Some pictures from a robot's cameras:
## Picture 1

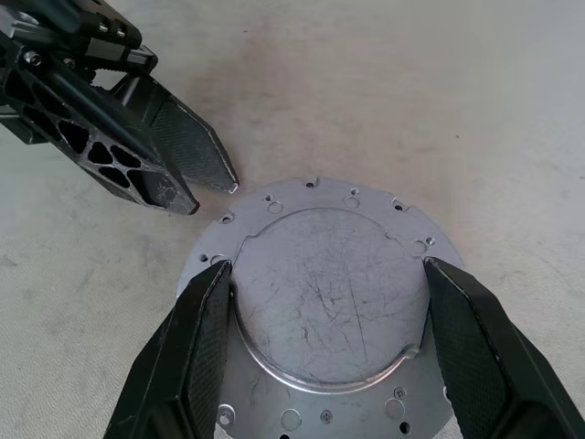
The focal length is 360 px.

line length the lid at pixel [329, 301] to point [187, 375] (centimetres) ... 5
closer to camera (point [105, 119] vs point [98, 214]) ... point [105, 119]
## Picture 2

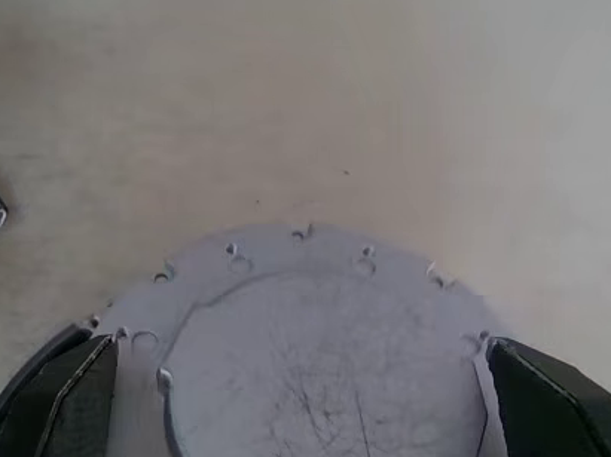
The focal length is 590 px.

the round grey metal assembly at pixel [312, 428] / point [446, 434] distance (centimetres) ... 2
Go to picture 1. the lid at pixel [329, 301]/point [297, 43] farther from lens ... point [297, 43]
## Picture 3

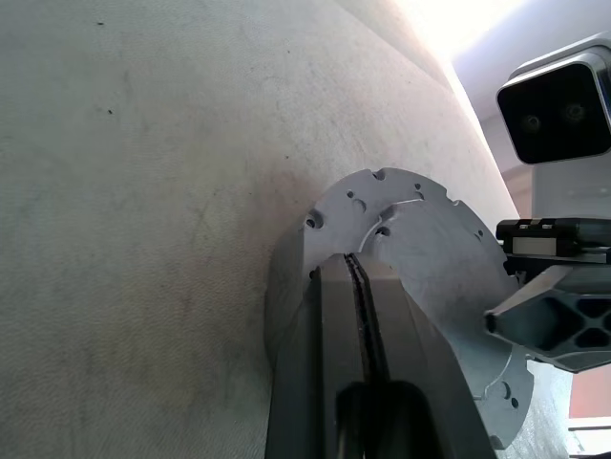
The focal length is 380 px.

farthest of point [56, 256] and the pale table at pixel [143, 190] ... pale table at pixel [143, 190]
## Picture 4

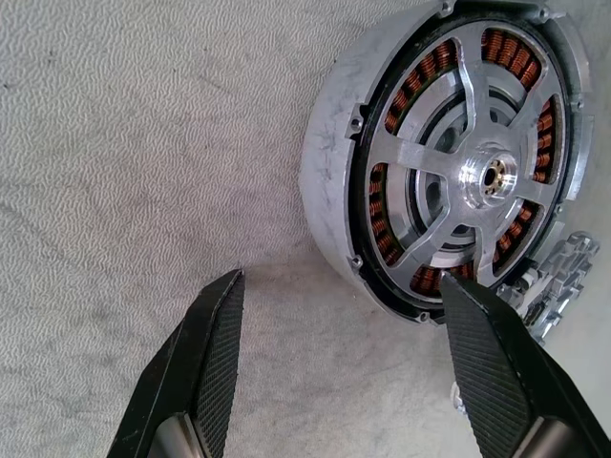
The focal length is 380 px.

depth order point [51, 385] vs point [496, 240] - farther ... point [496, 240]
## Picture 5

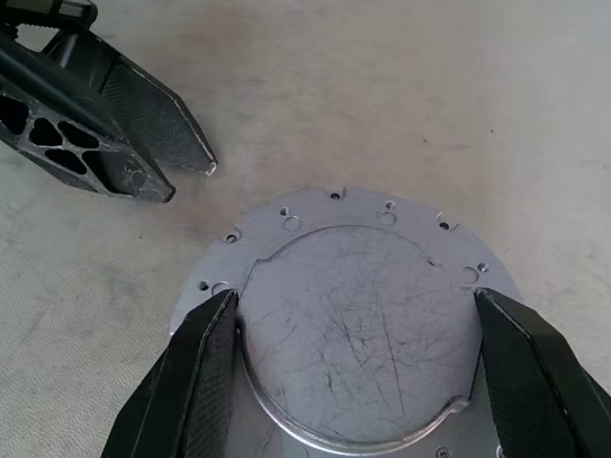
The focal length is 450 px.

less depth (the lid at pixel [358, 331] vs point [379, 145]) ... lid at pixel [358, 331]
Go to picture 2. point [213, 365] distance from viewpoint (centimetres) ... 10
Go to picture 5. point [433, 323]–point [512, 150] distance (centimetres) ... 11
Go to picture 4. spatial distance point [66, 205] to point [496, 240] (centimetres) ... 12
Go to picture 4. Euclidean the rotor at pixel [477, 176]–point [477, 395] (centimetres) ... 6
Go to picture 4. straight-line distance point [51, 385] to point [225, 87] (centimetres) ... 9
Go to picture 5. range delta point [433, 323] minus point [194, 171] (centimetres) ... -8
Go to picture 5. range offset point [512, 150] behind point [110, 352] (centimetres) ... 4
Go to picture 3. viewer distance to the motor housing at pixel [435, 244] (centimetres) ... 13
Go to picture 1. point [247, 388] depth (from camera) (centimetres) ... 9
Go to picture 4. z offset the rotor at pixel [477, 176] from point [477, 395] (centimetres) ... 2
